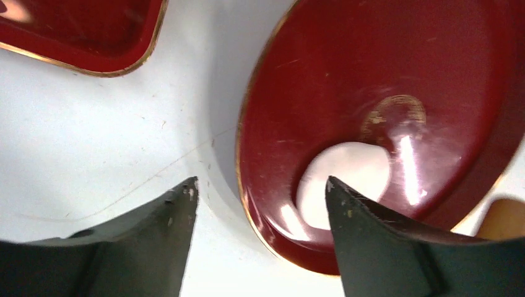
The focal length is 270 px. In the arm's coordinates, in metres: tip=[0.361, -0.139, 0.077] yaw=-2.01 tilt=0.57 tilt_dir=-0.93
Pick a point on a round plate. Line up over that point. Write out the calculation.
Round plate: pixel (389, 73)
Spot straight below the gripper: (242, 151)
Error right in the image ≈ 0.128 m
Error up in the image ≈ 0.049 m
Image right, in the arm's axes = (cos(yaw), sin(yaw)) = (cos(-2.01), sin(-2.01)) = (-0.425, -0.905)
Image up, in the arm's axes = (-sin(yaw), cos(yaw)) = (0.905, -0.425)
Move = error right · image right + error up · image up = 0.128 · (-0.425, -0.905) + 0.049 · (0.905, -0.425) = (-0.010, -0.137) m
Goal = tip + move = (0.361, -0.139) + (-0.010, -0.137) = (0.351, -0.276) m
Length of the move = √((-0.010)² + (-0.137)²) = 0.137 m
Already lined up (within 0.02 m)? 0.137 ≥ 0.02, so no
